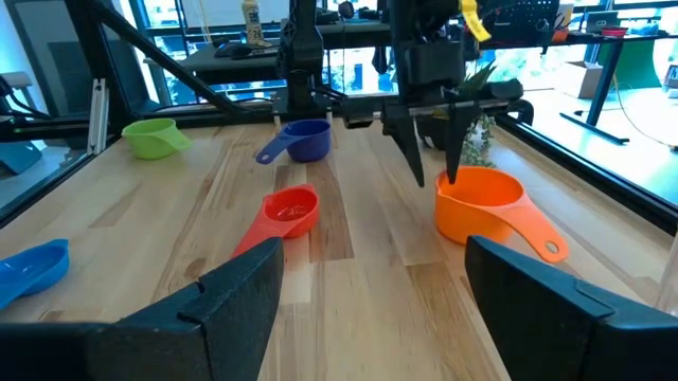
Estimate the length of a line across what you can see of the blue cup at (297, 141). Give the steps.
Physical span: about 9.1 cm
Endpoints: (270, 142), (330, 140)
Apparent span = sqrt((330 - 270)^2 + (142 - 140)^2) = 60 px
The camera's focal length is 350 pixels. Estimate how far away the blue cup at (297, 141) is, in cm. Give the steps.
Depth = focal length * physical span / apparent span = 350 * 9.1 / 60 = 53.1 cm
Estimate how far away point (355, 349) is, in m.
0.248
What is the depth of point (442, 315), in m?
0.271
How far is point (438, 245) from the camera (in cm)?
34.7
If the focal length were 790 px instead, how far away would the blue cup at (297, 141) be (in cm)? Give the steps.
Depth = focal length * physical span / apparent span = 790 * 9.1 / 60 = 119.8 cm
